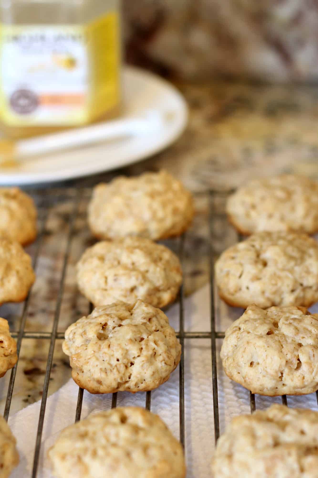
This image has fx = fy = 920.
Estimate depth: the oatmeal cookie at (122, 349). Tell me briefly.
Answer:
Approximately 48 cm.
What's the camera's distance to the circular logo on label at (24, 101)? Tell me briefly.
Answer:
Estimated at 65 cm.
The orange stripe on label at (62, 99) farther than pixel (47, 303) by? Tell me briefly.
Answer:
The orange stripe on label at (62, 99) is 10 cm farther back.
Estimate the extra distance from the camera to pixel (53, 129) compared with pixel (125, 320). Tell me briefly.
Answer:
Around 19 cm, I think.
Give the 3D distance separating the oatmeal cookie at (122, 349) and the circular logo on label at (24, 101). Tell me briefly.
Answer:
It comes to 25 cm.
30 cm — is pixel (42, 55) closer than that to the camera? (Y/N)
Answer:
N
